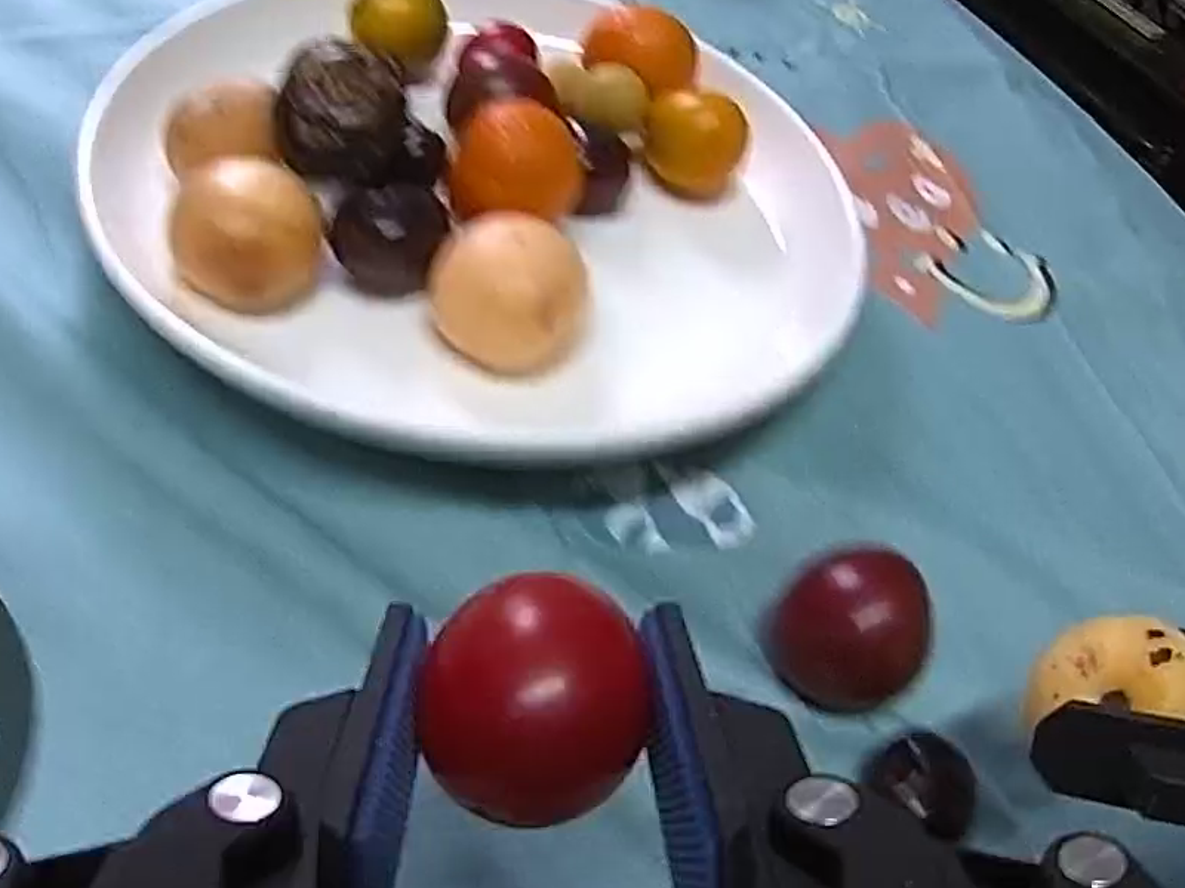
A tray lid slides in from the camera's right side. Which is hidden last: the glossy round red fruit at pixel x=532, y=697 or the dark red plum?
the glossy round red fruit
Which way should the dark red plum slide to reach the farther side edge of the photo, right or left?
left
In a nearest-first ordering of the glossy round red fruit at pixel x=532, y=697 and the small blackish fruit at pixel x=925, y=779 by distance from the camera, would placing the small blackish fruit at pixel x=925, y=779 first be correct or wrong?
wrong
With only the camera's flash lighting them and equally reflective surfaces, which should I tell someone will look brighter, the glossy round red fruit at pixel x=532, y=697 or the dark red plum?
the glossy round red fruit
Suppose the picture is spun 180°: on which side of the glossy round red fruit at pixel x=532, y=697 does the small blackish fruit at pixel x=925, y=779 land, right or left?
left
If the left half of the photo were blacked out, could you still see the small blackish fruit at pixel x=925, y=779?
yes
